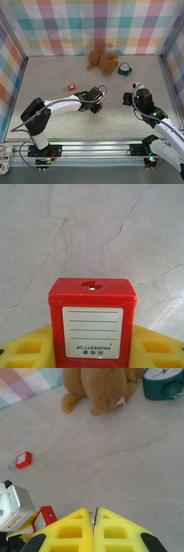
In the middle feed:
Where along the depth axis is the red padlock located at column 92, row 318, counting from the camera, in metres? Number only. 0.07
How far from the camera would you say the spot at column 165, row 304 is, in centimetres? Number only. 14
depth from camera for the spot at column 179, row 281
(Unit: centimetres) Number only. 14
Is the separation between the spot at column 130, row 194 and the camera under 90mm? No
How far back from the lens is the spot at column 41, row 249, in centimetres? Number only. 15
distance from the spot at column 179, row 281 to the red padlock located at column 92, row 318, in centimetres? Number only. 11
